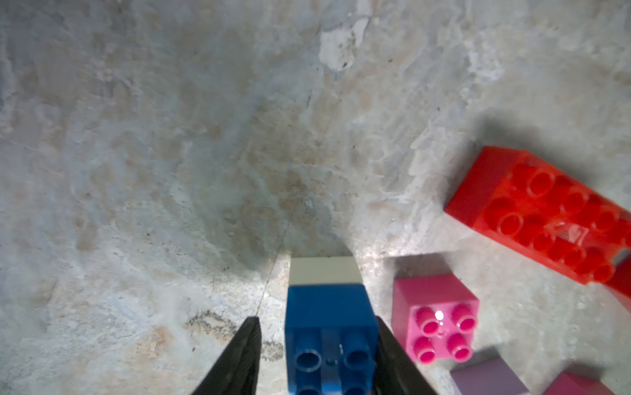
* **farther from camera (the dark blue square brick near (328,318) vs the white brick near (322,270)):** the white brick
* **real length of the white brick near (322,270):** 1.3 inches
